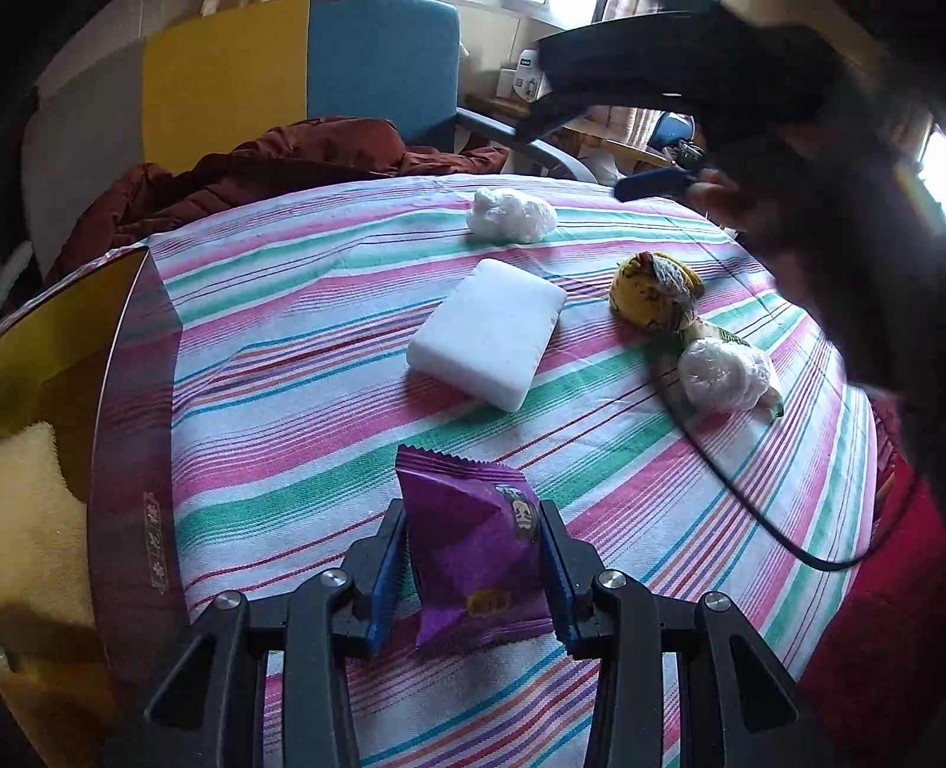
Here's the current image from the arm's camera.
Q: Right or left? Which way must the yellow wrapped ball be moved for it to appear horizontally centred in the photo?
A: Left
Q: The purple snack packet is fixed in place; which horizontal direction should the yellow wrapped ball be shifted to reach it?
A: Left
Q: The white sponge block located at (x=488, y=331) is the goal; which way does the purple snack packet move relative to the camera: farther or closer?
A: Farther
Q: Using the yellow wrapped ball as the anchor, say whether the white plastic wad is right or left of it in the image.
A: Left
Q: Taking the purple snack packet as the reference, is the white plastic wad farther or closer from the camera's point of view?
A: Farther
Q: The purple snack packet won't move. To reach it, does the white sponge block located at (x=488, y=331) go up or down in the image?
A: Down
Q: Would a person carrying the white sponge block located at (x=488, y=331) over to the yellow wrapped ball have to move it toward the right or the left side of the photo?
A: Right
